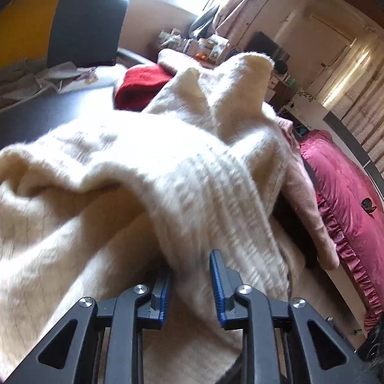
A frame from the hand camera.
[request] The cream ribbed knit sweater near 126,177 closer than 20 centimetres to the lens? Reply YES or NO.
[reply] YES
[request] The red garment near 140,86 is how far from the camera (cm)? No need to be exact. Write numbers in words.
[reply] twenty-six centimetres
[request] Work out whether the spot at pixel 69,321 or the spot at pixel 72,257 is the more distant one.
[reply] the spot at pixel 72,257
